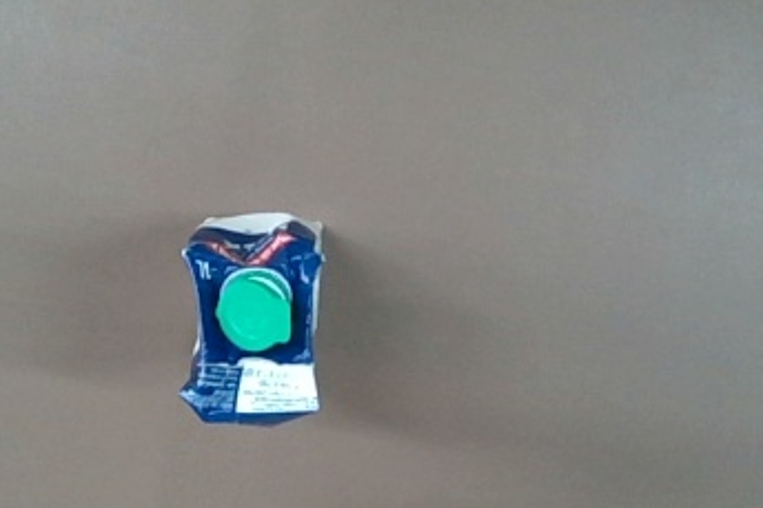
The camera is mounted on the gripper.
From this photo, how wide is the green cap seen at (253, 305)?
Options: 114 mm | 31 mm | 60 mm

31 mm

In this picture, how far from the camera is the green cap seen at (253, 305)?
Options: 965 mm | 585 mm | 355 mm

355 mm

